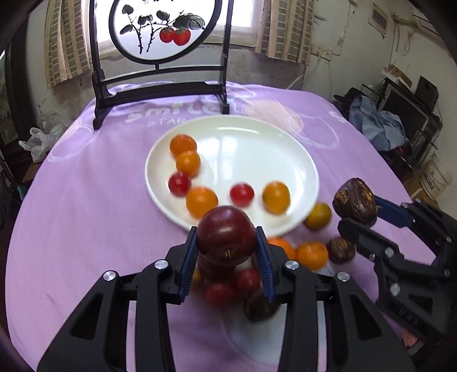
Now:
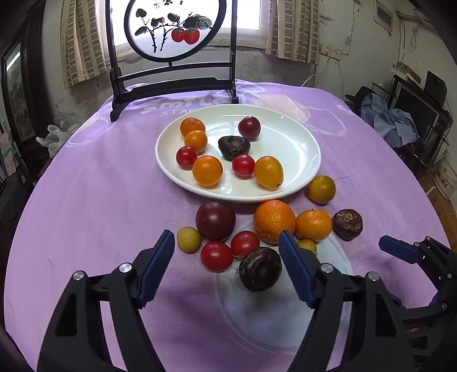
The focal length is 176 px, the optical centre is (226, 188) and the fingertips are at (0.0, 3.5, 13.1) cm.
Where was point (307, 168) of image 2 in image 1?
[305, 194]
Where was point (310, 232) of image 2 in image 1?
[309, 265]
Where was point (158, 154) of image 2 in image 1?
[147, 176]
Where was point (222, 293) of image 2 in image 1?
[228, 326]
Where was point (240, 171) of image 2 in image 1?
[237, 202]
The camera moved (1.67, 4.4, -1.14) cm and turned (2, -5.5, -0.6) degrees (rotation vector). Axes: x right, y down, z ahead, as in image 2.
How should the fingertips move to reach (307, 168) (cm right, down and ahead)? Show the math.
Same point in image 1: (305, 194)
Lens distortion: too large to triangulate
Depth by eye ≈ 23.2 cm
Right of the camera ≈ 11.7 cm
Down from the camera ≈ -2.9 cm
Offset = (right, down, depth) − fingertips = (11.7, -2.9, 23.2) − (0.0, 3.5, 13.1) = (11.7, -6.4, 10.1) cm
Between the fingers? no
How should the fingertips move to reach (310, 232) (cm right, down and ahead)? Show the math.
Same point in image 1: (309, 265)
Lens distortion: too large to triangulate
Depth by eye ≈ 16.0 cm
Right of the camera ≈ 8.5 cm
Down from the camera ≈ 4.4 cm
Offset = (right, down, depth) − fingertips = (8.5, 4.4, 16.0) − (0.0, 3.5, 13.1) = (8.5, 0.9, 2.9) cm
Between the fingers? no
